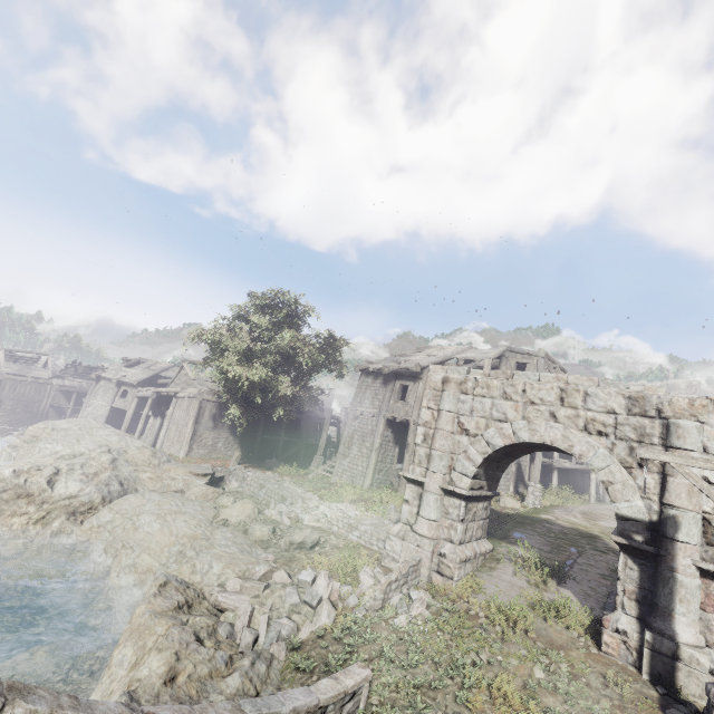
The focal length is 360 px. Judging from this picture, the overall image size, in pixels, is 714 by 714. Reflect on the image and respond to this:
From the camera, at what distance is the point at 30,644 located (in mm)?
8414

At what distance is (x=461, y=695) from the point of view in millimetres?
6539

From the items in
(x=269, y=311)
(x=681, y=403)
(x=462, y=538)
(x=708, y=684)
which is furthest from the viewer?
(x=269, y=311)

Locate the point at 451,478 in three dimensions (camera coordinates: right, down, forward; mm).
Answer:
(2835, 3640, 10734)

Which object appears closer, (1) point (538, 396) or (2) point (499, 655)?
(2) point (499, 655)

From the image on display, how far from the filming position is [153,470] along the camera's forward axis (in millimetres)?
17406

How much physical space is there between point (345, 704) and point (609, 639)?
5.83 m

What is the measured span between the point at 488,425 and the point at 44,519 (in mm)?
15553

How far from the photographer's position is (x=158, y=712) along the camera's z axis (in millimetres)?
3828

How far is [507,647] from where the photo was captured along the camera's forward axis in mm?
7699

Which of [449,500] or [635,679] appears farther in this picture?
[449,500]

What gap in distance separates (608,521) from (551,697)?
46.4 ft

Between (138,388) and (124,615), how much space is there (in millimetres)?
29648

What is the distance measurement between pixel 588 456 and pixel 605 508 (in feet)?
55.7

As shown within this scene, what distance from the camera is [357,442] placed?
22312 millimetres

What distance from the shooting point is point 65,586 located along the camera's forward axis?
11445 millimetres

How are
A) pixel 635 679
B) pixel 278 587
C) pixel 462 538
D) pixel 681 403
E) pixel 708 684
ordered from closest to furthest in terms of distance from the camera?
pixel 708 684 → pixel 635 679 → pixel 681 403 → pixel 278 587 → pixel 462 538

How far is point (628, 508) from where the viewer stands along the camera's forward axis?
8.16 metres

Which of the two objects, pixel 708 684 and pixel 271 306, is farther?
pixel 271 306

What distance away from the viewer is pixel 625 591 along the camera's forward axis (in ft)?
25.8

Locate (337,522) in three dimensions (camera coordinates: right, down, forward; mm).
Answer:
(-734, 6229, 13422)

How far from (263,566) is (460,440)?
22.4ft

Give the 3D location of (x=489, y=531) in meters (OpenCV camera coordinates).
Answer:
(5.54, 7.32, 14.97)
